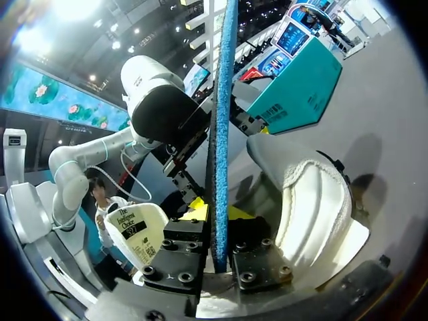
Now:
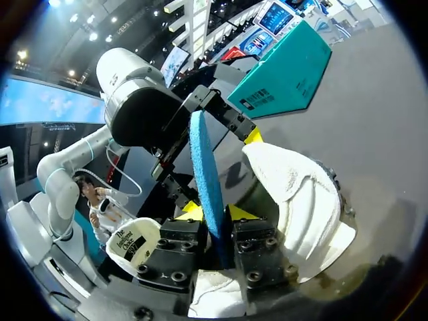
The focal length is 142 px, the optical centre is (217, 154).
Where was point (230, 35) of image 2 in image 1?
[249, 56]
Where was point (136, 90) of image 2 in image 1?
[159, 86]
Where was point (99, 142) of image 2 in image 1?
[115, 145]
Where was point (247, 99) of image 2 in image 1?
[262, 116]
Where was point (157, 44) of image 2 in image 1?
[178, 60]
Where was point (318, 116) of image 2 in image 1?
[329, 127]
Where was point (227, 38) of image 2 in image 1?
[245, 58]
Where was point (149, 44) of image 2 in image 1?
[170, 59]
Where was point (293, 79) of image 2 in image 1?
[305, 93]
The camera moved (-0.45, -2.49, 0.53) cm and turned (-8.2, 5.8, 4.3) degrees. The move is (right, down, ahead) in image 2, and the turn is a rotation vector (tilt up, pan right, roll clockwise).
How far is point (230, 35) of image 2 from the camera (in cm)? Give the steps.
In image 1: (249, 56)
Lens distortion: too large to triangulate
Depth by eye ~ 556.7 cm
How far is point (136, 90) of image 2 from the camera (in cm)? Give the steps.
In image 1: (159, 86)
Lens distortion: too large to triangulate
Depth by eye ~ 9.6 cm
